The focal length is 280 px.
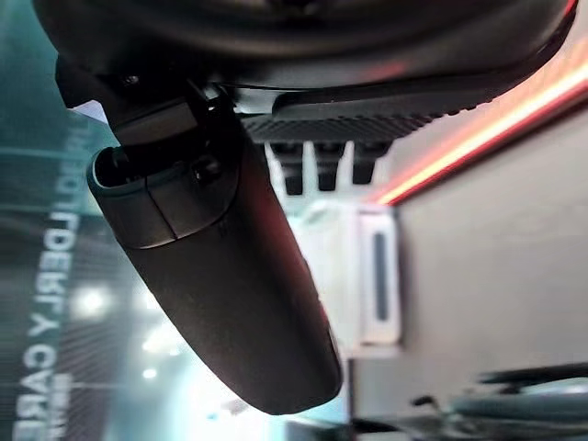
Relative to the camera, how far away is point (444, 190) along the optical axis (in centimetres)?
109.6

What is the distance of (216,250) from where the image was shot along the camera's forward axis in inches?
2.45

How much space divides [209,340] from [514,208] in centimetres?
98.7

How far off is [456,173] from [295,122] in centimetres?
114.7

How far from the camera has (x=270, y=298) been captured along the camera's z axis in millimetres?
70

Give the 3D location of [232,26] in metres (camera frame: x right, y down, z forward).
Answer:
(-0.009, -0.031, 0.043)

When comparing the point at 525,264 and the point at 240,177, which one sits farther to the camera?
the point at 525,264

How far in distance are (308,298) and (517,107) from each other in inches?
36.54

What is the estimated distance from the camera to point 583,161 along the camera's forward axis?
627 mm

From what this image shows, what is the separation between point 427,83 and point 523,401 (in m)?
0.407

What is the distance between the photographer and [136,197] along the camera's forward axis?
56mm

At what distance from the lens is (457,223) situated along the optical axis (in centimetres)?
102.3

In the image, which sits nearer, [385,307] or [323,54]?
[323,54]

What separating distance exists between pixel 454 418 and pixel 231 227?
17.11 inches

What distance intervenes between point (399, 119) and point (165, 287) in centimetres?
7.1

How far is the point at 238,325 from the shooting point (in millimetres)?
71

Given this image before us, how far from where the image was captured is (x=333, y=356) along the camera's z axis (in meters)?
0.087

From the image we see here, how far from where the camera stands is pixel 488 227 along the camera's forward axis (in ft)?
2.909

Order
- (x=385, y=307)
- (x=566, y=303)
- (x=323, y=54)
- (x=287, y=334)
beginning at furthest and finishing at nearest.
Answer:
(x=385, y=307), (x=566, y=303), (x=287, y=334), (x=323, y=54)

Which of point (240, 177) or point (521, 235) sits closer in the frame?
point (240, 177)

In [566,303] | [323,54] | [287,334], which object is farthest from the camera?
[566,303]

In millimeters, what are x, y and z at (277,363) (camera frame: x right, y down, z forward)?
(-4, 37, 76)

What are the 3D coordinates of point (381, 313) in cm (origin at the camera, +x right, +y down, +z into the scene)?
(39.6, 38.8, 124.1)
